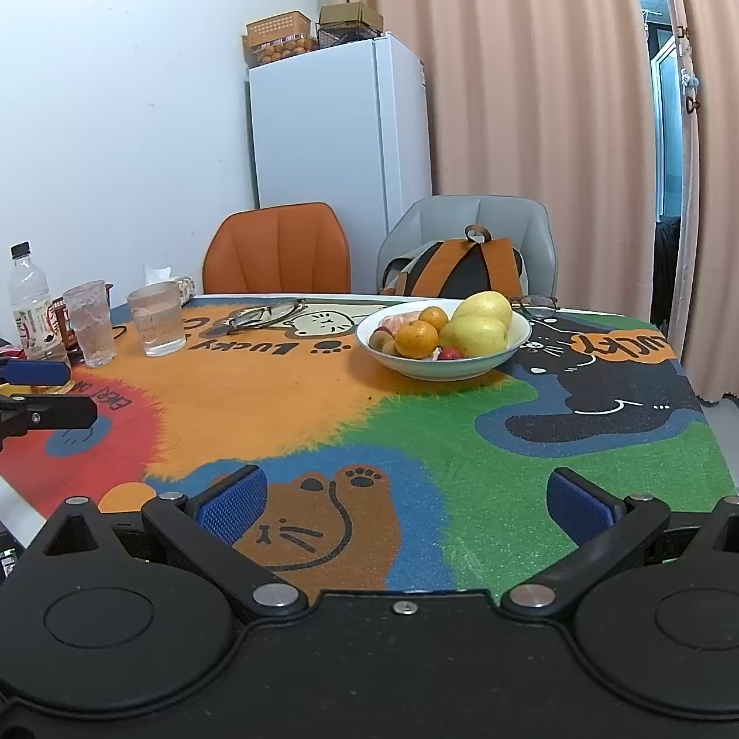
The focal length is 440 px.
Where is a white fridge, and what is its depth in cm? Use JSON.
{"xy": [339, 116], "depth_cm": 121.6}
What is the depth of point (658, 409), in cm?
37.9
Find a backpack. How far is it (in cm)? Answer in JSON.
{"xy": [443, 267], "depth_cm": 98.9}
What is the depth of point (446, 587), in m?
0.229
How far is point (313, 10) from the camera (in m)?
1.502
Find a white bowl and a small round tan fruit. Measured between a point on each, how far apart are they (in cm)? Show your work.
White bowl: at (413, 367), depth ≈ 43.3 cm
Small round tan fruit: at (416, 339), depth ≈ 43.3 cm
Difference in the image plane ≈ 2.9 cm
Depth difference = 43.3 − 43.3 = 0.0 cm
Distance = √(difference in the image plane² + depth difference²) = √(2.9² + 0.0²) = 2.9 cm
